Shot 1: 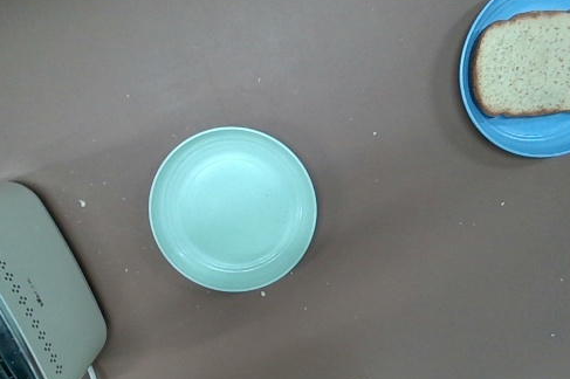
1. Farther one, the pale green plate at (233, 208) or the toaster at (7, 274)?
The pale green plate.
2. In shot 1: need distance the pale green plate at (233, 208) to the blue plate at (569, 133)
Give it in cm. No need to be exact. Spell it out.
Thirty-nine centimetres.
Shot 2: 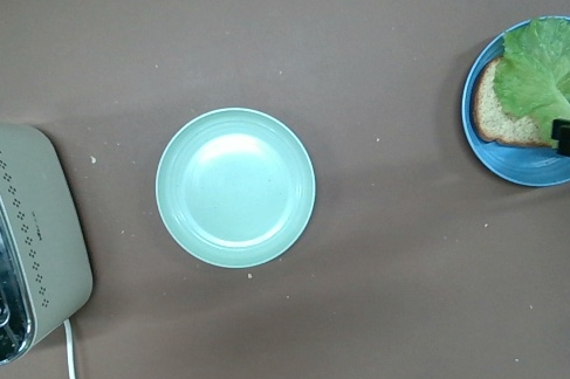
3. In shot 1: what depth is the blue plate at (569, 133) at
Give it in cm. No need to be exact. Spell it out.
Fifty-one centimetres.
